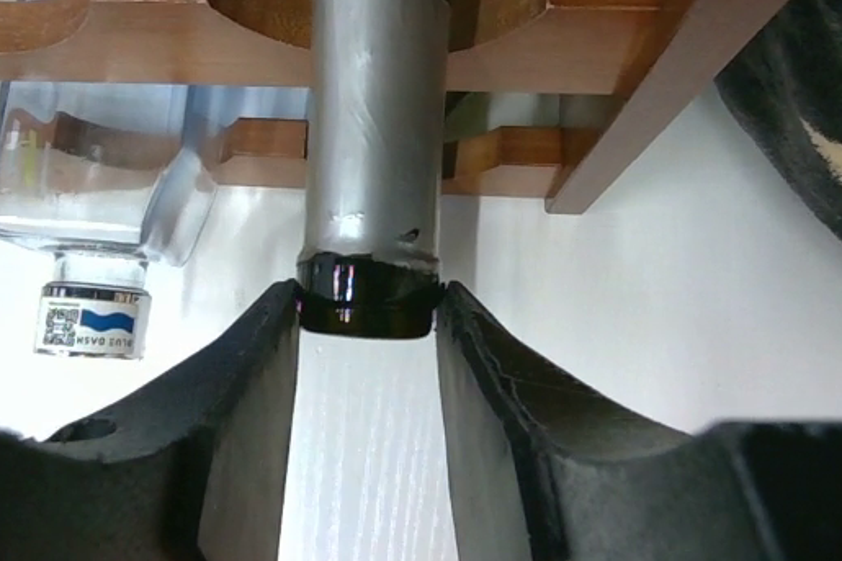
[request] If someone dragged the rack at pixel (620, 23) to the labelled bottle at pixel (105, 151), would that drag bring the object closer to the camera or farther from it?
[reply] Farther.
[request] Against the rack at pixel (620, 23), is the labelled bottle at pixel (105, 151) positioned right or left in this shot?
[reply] Left.
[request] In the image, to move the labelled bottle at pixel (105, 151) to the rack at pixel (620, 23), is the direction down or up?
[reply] Up.
